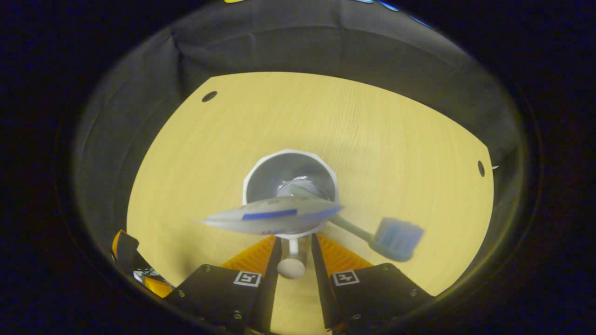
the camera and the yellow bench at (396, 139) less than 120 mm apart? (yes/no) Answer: no
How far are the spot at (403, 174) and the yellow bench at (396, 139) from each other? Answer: 82 mm
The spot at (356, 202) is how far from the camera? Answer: 210 mm
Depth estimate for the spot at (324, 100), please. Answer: 297 mm
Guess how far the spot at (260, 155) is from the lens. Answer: 252 mm
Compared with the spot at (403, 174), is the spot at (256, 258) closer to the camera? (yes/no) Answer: yes
